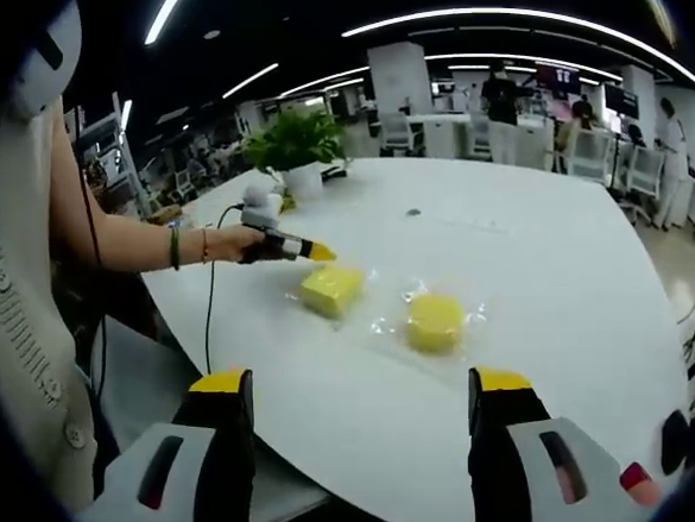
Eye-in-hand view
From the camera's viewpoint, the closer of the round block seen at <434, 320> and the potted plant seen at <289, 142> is the round block.
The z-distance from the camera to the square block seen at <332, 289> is 0.39m.
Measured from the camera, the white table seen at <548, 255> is 0.39m away.
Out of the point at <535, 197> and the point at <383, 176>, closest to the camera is the point at <535, 197>.
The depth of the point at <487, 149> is 2.41m.
